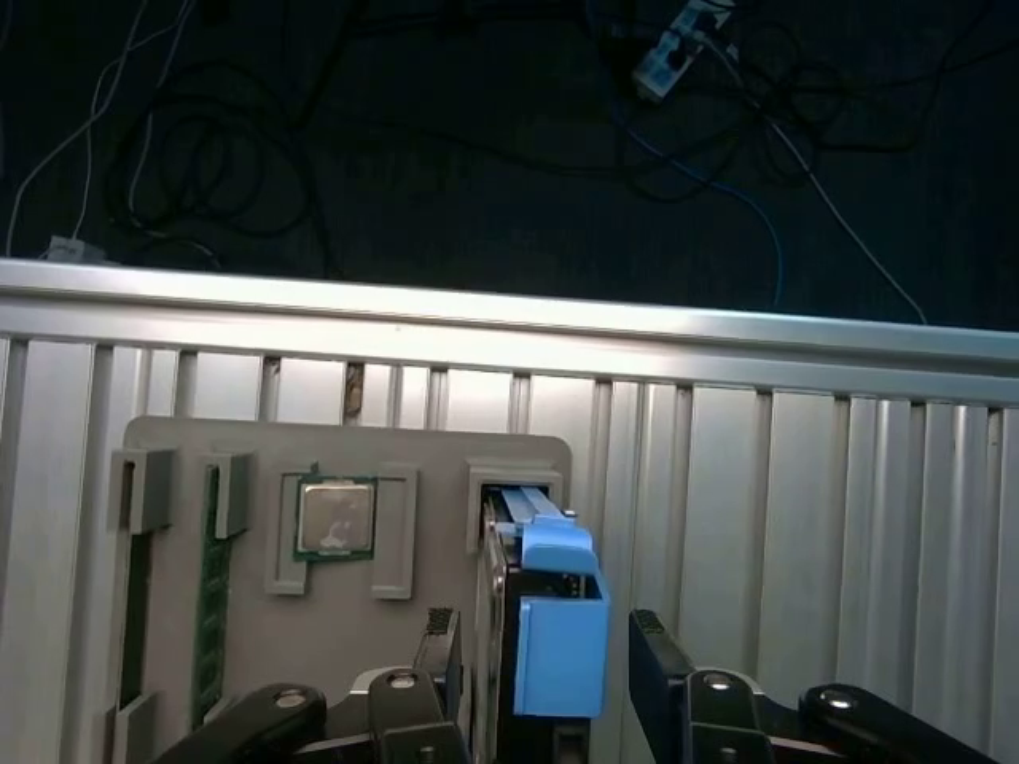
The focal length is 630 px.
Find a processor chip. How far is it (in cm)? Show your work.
Location: (335, 508)
Endpoints: (334, 479), (334, 557)
Size in pixels = 557 - 479 = 78 px
True size ≈ 3.5 cm
Depth = focal length × true size / size in pixels = 630 × 3.5 / 78 = 28.3 cm
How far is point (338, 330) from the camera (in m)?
0.303
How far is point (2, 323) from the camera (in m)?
0.295
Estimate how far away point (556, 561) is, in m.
0.137
